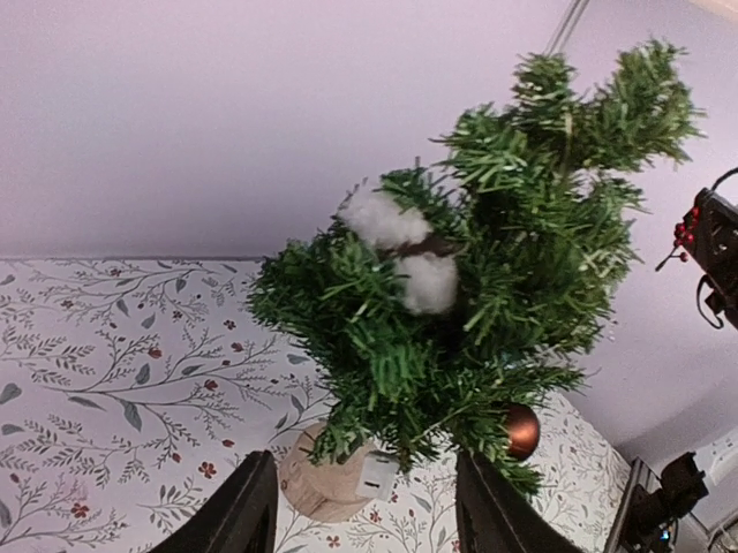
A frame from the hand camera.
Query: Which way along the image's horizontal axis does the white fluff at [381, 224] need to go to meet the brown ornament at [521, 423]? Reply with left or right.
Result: Right
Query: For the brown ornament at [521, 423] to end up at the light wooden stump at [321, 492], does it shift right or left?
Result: Left
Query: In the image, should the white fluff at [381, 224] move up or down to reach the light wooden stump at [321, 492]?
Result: Down
